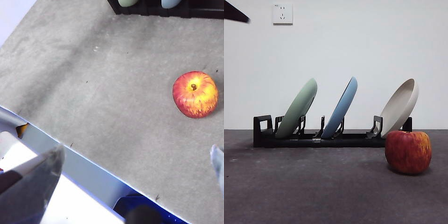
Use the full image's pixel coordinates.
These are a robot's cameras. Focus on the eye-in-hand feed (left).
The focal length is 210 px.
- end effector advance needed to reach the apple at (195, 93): 0.194 meters
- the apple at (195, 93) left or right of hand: right
